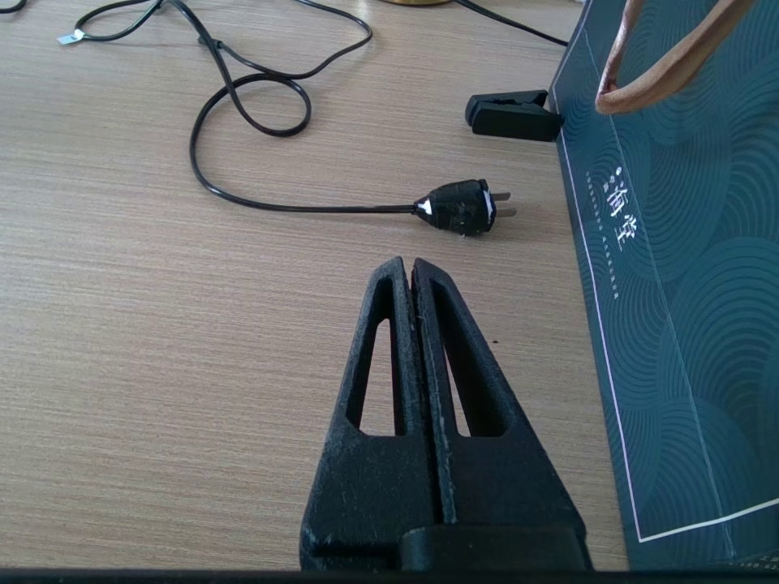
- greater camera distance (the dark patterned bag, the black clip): the black clip
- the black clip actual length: 0.049 m
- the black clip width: 0.024 m
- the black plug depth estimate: 0.242 m
